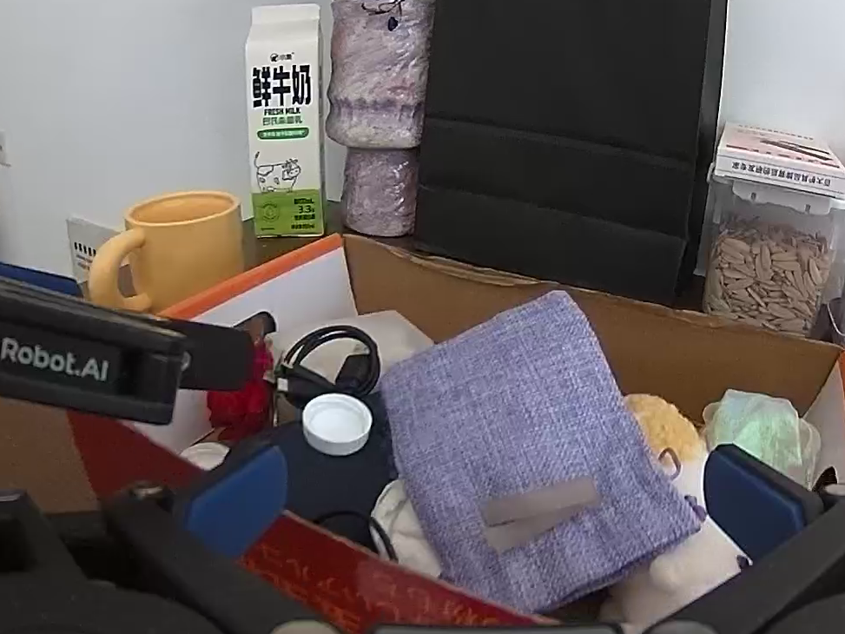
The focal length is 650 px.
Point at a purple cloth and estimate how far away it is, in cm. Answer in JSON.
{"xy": [507, 407], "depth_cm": 25.9}
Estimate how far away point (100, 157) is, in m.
1.041
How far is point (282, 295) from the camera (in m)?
0.376
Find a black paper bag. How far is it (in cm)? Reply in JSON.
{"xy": [575, 70], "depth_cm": 50.8}
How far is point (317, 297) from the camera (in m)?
0.406
